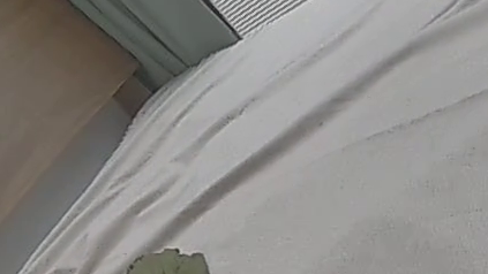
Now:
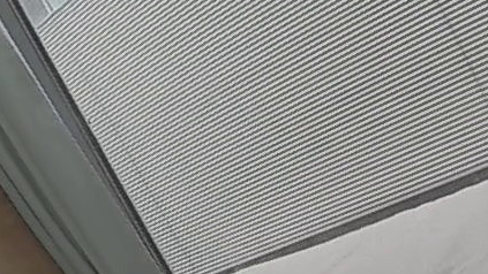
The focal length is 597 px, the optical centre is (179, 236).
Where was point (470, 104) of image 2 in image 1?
out of view
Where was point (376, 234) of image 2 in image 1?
out of view
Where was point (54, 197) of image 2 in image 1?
out of view
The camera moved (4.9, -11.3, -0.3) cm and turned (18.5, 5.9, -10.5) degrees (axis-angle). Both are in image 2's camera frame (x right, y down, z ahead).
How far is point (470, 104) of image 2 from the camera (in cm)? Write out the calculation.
Match in image 1: out of view, so can't triangulate
Depth by eye ≈ 108.5 cm
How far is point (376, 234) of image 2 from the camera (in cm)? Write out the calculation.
Match in image 1: out of view, so can't triangulate
Depth by eye ≈ 103.9 cm
